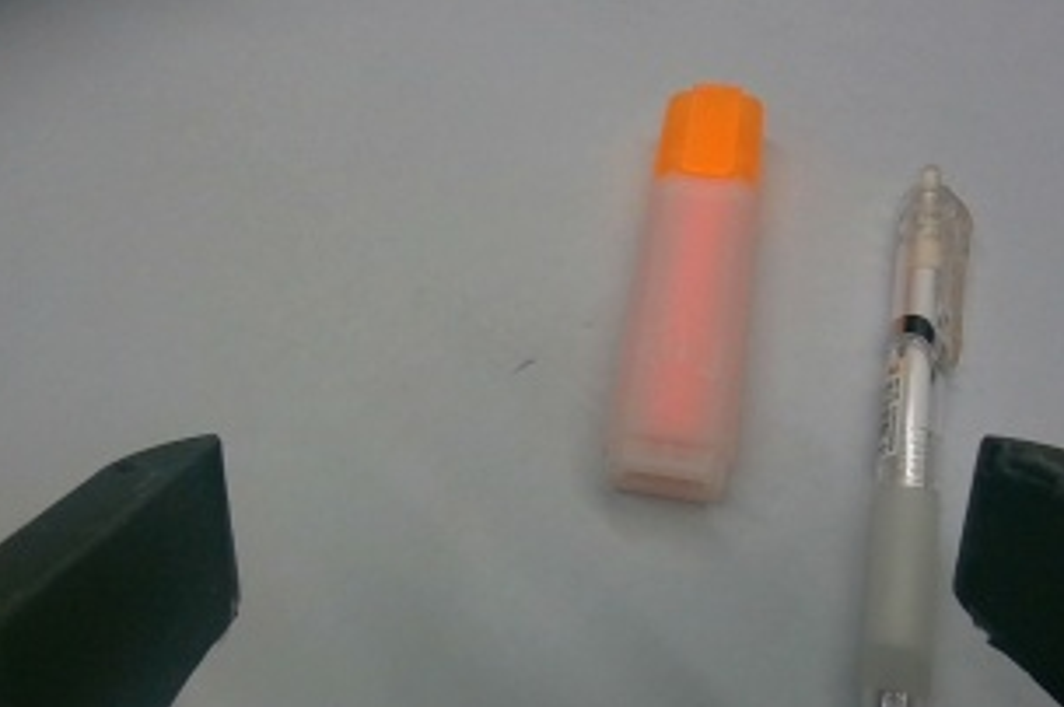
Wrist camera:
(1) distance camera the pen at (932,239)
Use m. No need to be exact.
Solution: 0.18 m.
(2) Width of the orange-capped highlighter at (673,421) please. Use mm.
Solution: 24 mm.
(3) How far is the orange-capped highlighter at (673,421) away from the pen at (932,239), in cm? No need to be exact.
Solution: 9 cm.
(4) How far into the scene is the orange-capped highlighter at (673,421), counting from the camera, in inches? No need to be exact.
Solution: 6 in.
